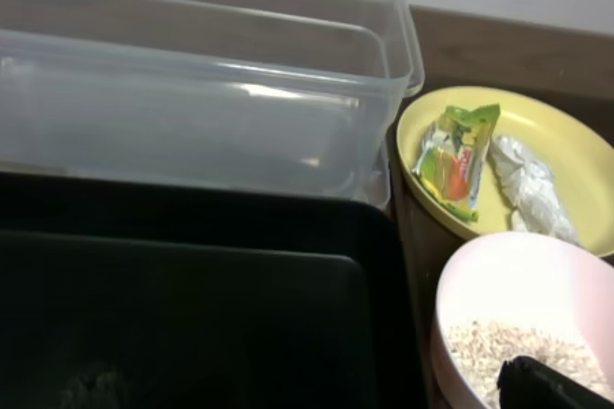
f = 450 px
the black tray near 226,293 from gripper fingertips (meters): 0.164
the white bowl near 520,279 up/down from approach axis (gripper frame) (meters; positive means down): 0.068
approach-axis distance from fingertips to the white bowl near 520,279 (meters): 0.145
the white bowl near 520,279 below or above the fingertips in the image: above
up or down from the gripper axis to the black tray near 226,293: down
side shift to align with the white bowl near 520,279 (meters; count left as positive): -0.122
